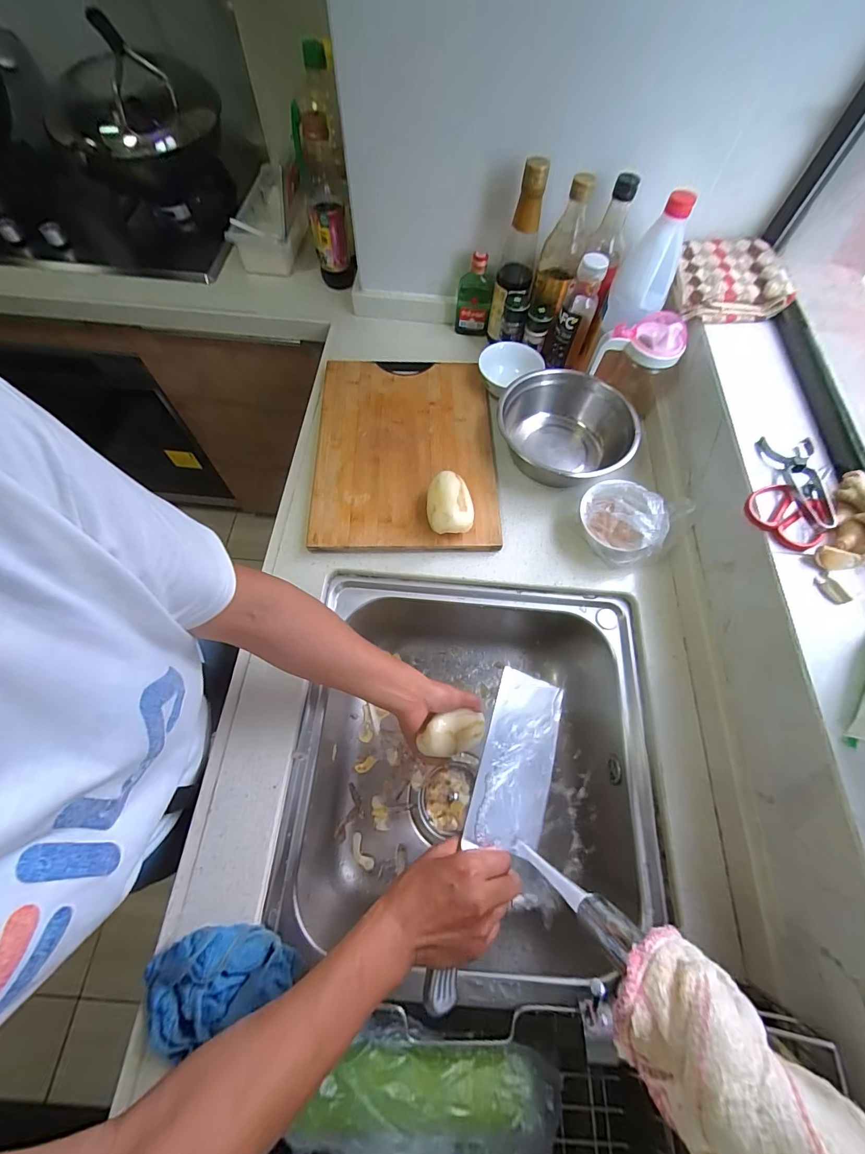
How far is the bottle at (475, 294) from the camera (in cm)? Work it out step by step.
Opposite edges: (479, 252), (470, 335)
Real size parallel to the image plane ≈ 15.5 cm
Size in pixels = √((479 − 470)² + (335 − 252)²) = 83 px
Focal length ≈ 410 px
Distance from the camera = focal length × real size / size in pixels = 410 × 15.5 / 83 = 76.6 cm
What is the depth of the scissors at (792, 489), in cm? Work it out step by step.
Opposite edges: (805, 438), (805, 554)
Real size parallel to the image plane ≈ 13.5 cm
Size in pixels = 554 − 438 = 116 px
Distance from the camera = focal length × real size / size in pixels = 410 × 13.5 / 116 = 47.7 cm
